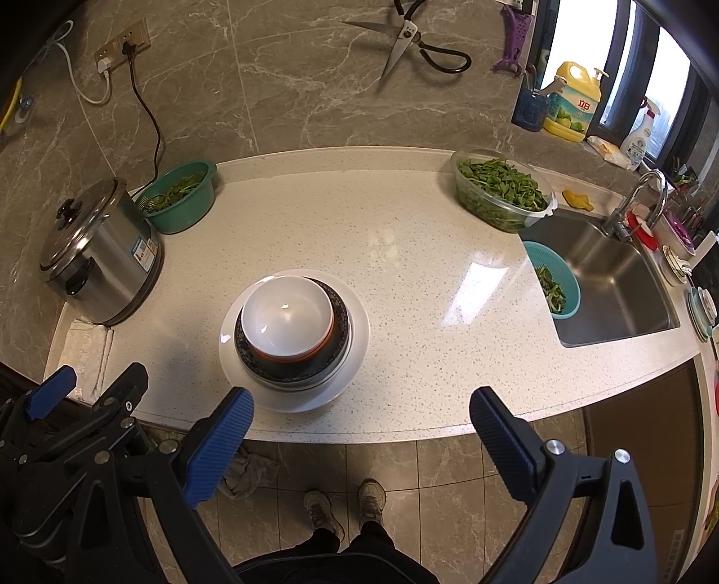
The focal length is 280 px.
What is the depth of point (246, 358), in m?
0.325
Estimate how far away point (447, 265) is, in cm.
47.5
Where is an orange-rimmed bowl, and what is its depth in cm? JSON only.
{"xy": [312, 348], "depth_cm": 31.2}
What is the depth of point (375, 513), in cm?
88.3
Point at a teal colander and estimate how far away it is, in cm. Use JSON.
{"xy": [555, 279], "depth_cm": 71.3}
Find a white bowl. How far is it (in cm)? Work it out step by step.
Location: (287, 316)
Edge pixels: (241, 318), (334, 318)
Size in the image = 334 - 241 = 93 px
Physical size: about 11.6 cm
Distance from the camera = focal length * physical size / size in the image = 280 * 11.6 / 93 = 34.9 cm
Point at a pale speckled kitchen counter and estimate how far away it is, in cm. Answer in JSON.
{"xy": [404, 234], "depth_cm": 51.1}
